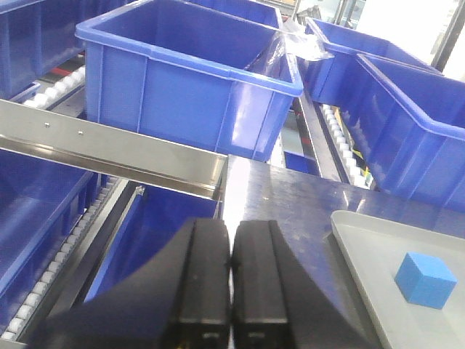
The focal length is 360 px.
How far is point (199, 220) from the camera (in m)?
0.116
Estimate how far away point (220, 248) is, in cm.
10.0
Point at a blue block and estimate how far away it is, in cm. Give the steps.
Location: (426, 279)
Opposite edges: (419, 304), (432, 256)
Size in the image = √((432 − 419)² + (304 − 256)²) = 50 px
Physical size ≈ 4.9 cm
Depth = focal length × physical size ÷ size in the image = 360 × 4.9 ÷ 50 = 35.3 cm
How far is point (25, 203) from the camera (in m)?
1.063
